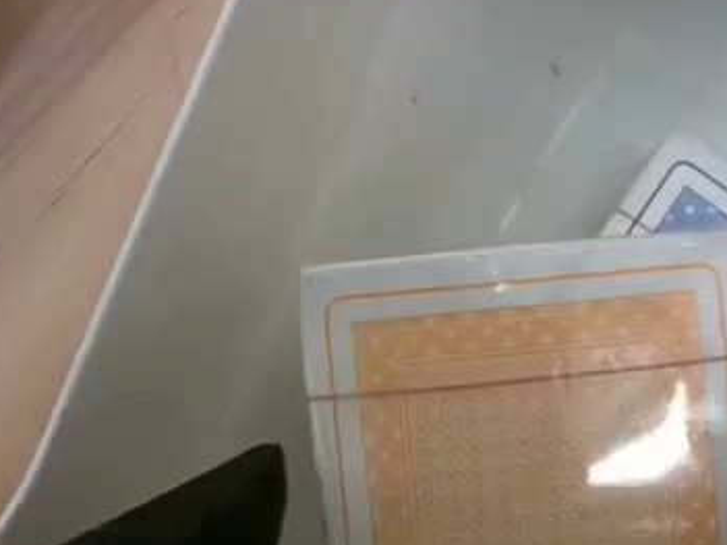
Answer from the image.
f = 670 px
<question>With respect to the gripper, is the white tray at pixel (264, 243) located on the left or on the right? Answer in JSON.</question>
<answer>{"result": "left"}</answer>
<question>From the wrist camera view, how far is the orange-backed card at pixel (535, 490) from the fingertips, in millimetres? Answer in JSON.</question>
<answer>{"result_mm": 15}</answer>
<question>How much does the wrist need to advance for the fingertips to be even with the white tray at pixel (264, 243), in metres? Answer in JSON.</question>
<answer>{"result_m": 0.035}</answer>
